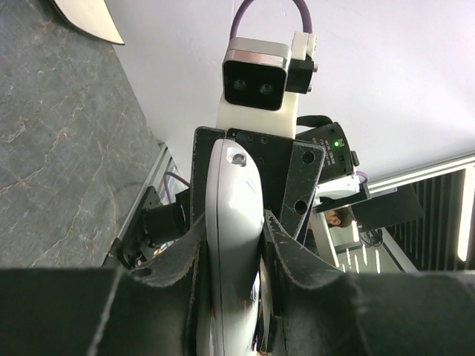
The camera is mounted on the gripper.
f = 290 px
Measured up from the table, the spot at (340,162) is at 30 centimetres.
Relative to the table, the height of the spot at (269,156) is 23 centimetres.
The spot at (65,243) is 0 centimetres above the table.
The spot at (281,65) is 26 centimetres above the table.
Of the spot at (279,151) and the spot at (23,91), the spot at (279,151) is higher.
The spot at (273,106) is 25 centimetres above the table.
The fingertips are 21 centimetres off the table.
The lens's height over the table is 23 centimetres.
